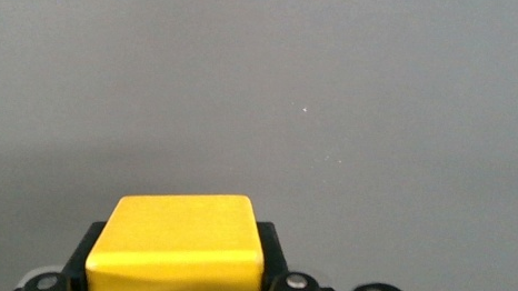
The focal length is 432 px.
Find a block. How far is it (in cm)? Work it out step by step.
Position in the image: (174, 269)
Endpoints: (86, 278), (262, 278)
Size in the image = 262 - 86 = 176 px
Real size ≈ 4.8 cm
Distance from the camera = focal length · real size / size in the image = 432 · 4.8 / 176 = 11.8 cm
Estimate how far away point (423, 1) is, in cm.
52.4
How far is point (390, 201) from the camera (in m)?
0.58
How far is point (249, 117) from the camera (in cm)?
56.1
